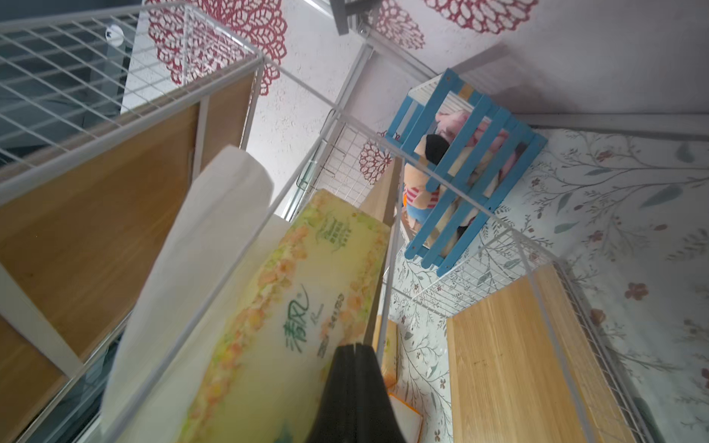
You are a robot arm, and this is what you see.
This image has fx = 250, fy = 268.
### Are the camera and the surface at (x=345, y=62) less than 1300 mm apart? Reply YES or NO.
YES

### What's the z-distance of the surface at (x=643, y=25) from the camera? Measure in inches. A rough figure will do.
9

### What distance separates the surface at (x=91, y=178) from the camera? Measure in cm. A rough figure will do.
14

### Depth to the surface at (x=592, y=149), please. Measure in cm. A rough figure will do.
35

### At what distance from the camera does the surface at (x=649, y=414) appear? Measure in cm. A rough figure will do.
20

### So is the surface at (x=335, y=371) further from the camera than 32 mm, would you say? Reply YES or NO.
YES

